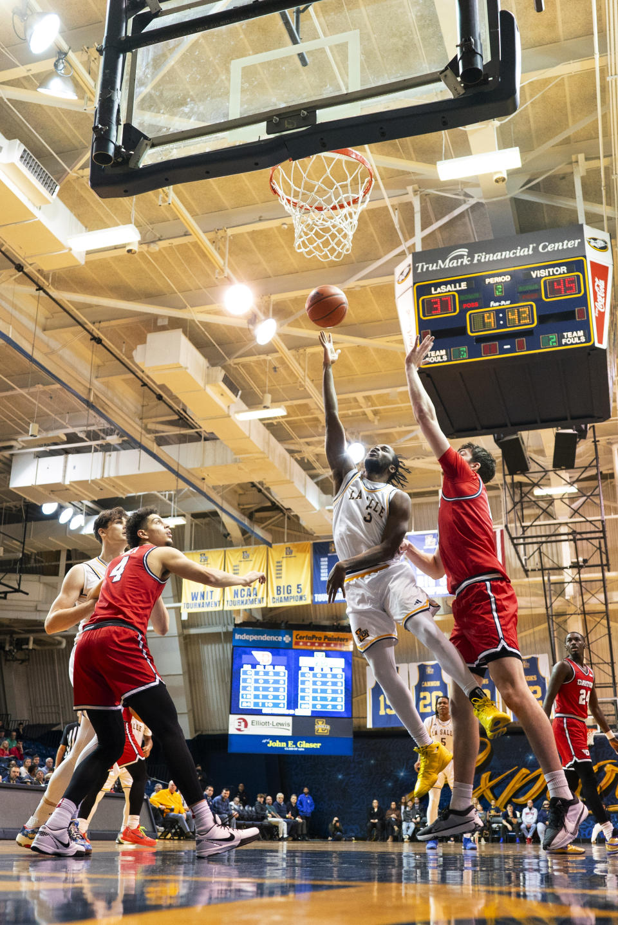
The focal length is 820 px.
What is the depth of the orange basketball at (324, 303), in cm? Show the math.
Endpoints: (326, 284), (326, 328)
True size: about 28.2 cm
Size in the image = 328 - 284 = 44 px
Depth = focal length * true size / size in the image = 820 * 28.2 / 44 = 525.5 cm
